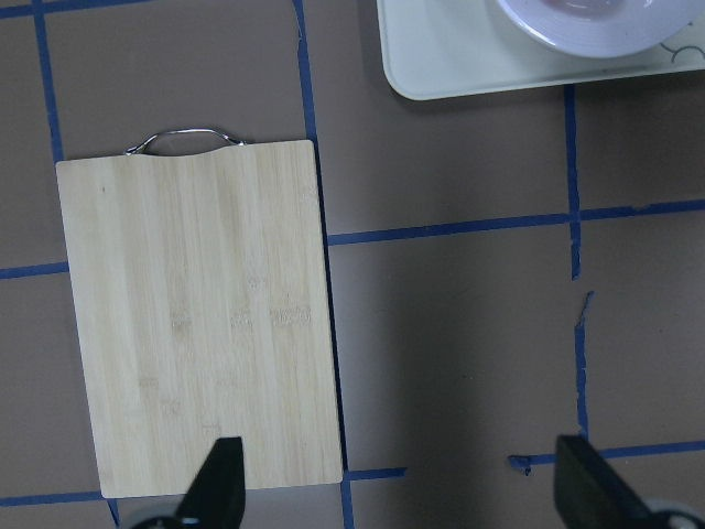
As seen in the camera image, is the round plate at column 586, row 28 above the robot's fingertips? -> Yes
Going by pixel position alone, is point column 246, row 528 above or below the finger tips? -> Below
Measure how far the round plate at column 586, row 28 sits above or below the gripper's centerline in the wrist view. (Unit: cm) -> 24cm up
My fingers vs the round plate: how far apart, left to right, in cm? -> 19cm to the right
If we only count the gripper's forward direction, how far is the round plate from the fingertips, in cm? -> About 33cm
